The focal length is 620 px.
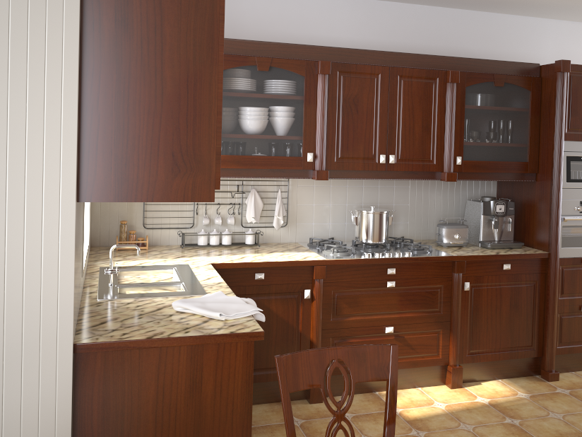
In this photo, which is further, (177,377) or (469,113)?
(469,113)

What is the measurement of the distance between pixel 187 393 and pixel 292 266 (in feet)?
4.62

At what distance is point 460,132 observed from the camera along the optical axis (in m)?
3.86

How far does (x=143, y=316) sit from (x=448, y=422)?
189 centimetres

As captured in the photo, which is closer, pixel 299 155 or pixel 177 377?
pixel 177 377

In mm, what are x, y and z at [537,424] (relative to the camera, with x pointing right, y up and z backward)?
(1320, -1095, -3407)

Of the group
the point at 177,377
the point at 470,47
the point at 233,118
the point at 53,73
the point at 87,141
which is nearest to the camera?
the point at 53,73

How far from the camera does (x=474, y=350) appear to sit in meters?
3.94

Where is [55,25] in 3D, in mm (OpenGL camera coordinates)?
(-691, 564, -1810)

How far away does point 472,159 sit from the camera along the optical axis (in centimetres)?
391

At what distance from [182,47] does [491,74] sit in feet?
8.15

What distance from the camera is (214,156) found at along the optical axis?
2.10m

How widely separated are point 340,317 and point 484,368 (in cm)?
106

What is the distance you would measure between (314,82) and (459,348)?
1856mm

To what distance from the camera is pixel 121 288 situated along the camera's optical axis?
280 cm

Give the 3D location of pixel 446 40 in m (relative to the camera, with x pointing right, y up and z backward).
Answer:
(1.09, 1.25, -4.26)

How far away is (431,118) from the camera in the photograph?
3.79 meters

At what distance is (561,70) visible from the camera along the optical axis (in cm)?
378

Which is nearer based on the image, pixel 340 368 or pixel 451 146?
pixel 340 368

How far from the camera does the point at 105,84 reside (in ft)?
6.49

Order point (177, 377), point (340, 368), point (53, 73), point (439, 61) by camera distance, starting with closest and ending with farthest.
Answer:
point (340, 368)
point (53, 73)
point (177, 377)
point (439, 61)

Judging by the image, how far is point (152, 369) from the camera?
83.4 inches

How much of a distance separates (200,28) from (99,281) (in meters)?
1.34
